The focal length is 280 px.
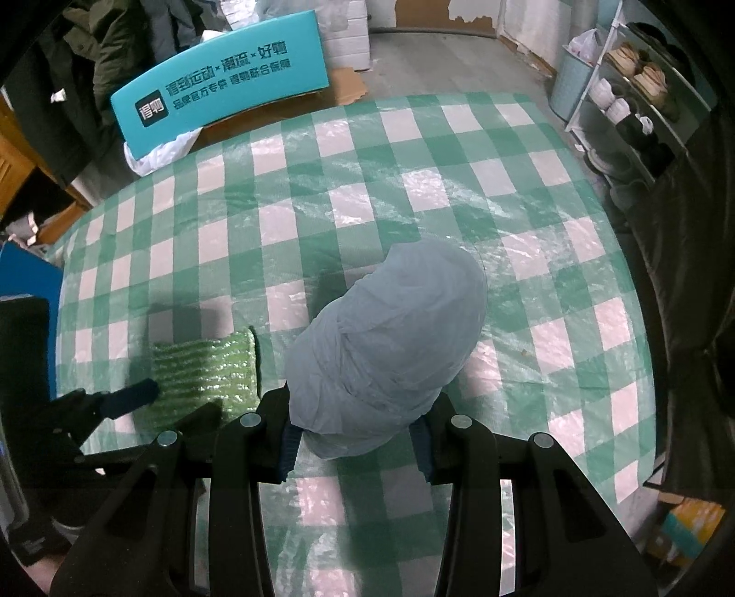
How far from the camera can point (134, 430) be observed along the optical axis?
0.17 metres

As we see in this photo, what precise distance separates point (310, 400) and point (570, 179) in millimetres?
260

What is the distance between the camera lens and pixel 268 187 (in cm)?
21.8

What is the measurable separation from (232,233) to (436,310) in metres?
0.20

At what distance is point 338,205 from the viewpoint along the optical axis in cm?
21.1

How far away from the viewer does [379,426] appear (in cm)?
7.8

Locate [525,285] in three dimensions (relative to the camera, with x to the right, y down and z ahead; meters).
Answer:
(0.121, -0.008, 0.176)

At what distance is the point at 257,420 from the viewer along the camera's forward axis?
0.08 metres

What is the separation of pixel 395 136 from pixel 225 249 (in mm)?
172

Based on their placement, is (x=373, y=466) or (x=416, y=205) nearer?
(x=373, y=466)

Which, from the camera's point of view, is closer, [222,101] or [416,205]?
[416,205]

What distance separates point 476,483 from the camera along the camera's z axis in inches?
2.03

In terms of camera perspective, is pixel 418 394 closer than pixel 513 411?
Yes

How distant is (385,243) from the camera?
0.20m

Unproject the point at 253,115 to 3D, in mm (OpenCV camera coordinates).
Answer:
(-162, -286, 360)

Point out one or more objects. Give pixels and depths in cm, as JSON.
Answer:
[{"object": "curved teal sign", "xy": [220, 96], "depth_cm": 30.2}, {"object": "worktop", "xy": [413, 151], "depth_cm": 21.1}, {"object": "white plastic bag", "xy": [160, 151], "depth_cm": 33.0}]

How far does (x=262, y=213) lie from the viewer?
215 mm

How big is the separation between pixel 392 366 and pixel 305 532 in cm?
15.7
